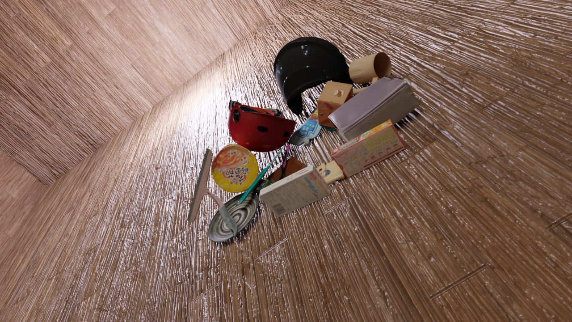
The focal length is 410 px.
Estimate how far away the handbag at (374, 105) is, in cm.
105.1
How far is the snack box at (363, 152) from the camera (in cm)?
95.4
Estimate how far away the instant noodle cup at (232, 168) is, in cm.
122.6
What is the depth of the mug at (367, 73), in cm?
125.4
